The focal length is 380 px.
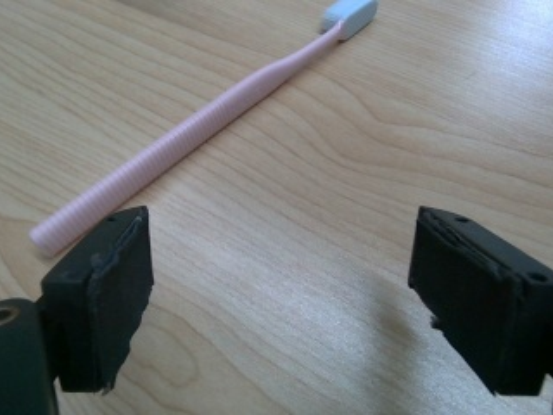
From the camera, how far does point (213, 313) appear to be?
4.62 inches

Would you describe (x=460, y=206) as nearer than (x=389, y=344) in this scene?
No

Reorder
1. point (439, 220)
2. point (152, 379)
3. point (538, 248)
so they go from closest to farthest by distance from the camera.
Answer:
point (439, 220) → point (152, 379) → point (538, 248)

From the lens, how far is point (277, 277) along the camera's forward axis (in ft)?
0.41

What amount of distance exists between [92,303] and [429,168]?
0.13 meters

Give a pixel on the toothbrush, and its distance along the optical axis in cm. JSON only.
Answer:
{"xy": [185, 134], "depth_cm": 14.6}

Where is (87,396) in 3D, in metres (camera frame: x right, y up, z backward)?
(-0.054, -0.054, -0.103)

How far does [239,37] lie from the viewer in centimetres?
19.0

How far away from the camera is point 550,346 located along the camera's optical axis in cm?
6.5

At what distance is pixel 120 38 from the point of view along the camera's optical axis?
0.19 meters

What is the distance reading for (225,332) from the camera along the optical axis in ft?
0.38

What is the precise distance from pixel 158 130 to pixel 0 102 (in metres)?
0.08

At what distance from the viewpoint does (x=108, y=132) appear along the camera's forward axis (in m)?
0.16

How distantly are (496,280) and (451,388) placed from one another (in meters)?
0.06

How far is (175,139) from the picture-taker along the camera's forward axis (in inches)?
5.69

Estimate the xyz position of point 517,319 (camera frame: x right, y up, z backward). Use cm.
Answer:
(3.9, -1.8, -6.4)

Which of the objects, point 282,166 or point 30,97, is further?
point 30,97
